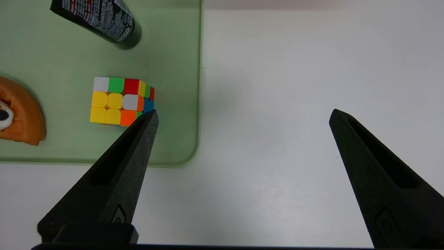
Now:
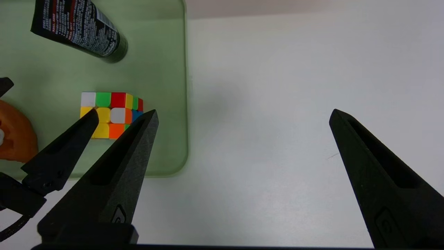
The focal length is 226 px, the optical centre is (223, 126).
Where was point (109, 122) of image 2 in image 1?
[121, 108]
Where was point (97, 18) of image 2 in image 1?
[115, 2]
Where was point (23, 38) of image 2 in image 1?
[35, 18]
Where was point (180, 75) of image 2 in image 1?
[193, 66]
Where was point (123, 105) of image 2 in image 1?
[136, 92]
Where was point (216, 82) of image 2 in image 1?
[230, 75]
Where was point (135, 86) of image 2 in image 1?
[147, 74]
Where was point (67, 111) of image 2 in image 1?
[76, 95]
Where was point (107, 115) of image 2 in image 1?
[119, 101]
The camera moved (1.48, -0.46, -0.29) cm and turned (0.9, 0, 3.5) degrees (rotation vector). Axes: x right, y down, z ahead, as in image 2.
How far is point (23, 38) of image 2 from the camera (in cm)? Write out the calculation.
Same point in image 1: (35, 18)
Lens distortion: small
With the camera's turn undone = (35, 18) rotated by (-0.9, 0, -3.5) degrees = (30, 34)
Disparity in x = 30 - 23 = 7 px, too small to triangulate
Estimated depth ≈ 33.0 cm
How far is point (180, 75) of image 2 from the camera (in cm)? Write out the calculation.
Same point in image 1: (193, 66)
Lens distortion: small
With the camera's turn undone = (193, 66) rotated by (-0.9, 0, -3.5) degrees = (190, 72)
Disparity in x = 190 - 180 = 10 px
Pixels from centre = 190 - 223 = -33 px
Depth = (focal length · move right - pixels from centre · move ahead) / disparity = (226 · 1.48 - (-33) · (-0.29)) / 10 = (334.48 - 9.57) / 10 = 324.91 / 10 = 32.5 cm
